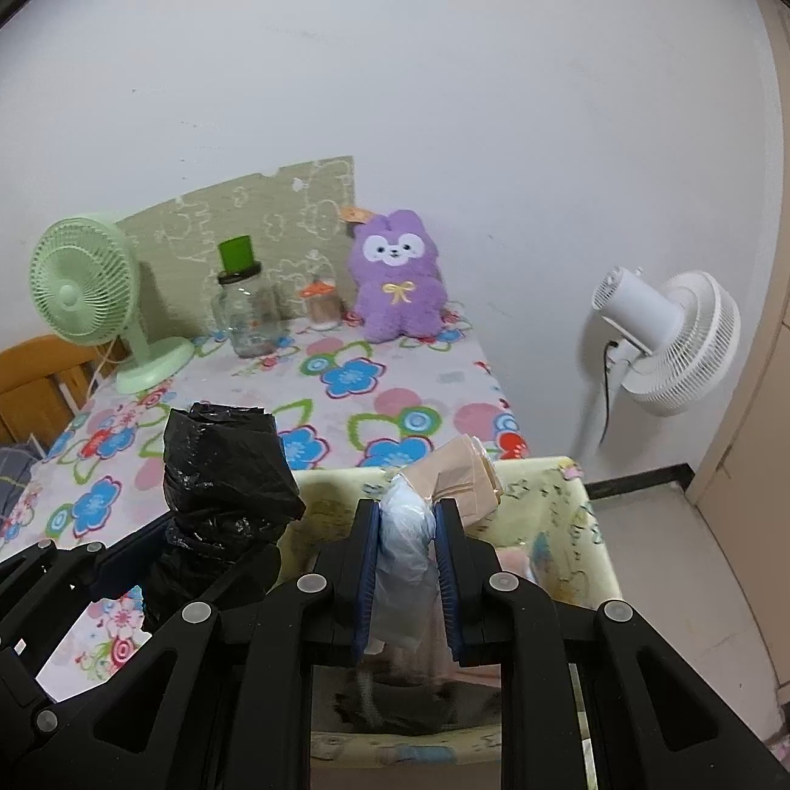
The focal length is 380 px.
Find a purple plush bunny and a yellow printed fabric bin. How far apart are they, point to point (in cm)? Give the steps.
Purple plush bunny: at (400, 280), depth ≈ 51.1 cm
Yellow printed fabric bin: at (585, 529), depth ≈ 16.8 cm
Offset in the image plane ≈ 27.0 cm
Depth offset = 51.1 - 16.8 = 34.3 cm
Distance = √(offset in the image plane² + depth offset²) = √(27.0² + 34.3²) = 43.7 cm
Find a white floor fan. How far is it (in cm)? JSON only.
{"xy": [670, 341], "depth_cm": 50.8}
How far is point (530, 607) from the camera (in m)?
0.068
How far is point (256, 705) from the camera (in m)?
0.043
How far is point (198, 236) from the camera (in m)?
0.542
